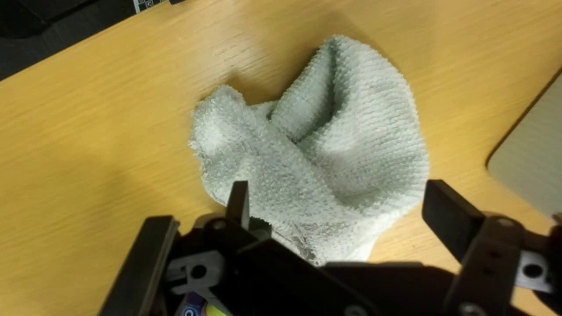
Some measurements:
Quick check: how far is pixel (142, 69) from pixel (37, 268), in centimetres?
About 24.7 cm
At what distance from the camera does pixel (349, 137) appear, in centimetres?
About 24.2 cm
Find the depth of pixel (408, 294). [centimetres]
About 8.2 cm
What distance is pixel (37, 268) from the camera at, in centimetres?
About 34.0 cm
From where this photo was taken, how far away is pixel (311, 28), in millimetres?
About 259 mm
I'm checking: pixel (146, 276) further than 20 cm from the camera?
No
